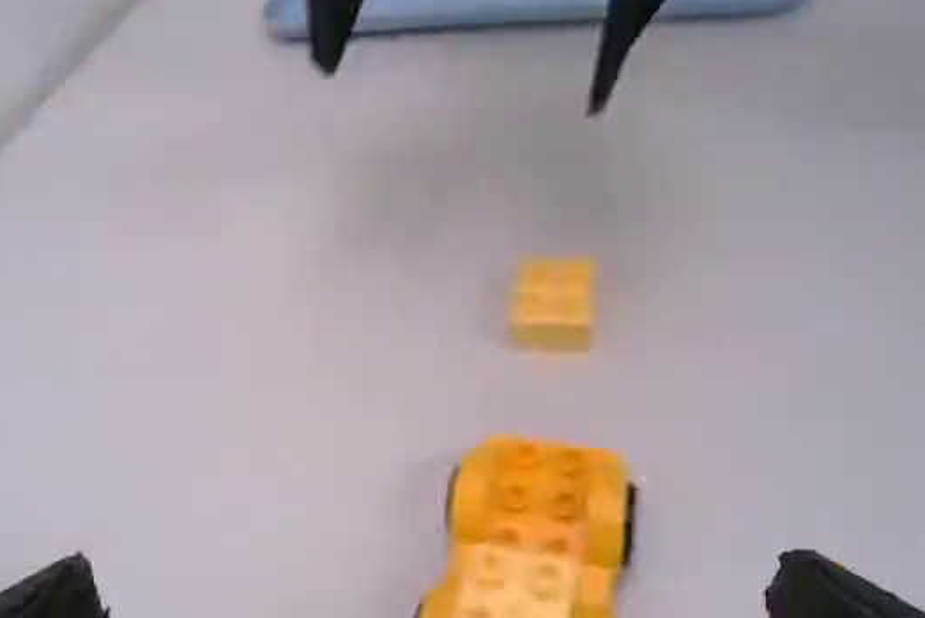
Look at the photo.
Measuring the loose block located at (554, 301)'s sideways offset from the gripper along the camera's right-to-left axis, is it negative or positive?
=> negative
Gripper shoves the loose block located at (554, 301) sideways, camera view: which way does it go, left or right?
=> right
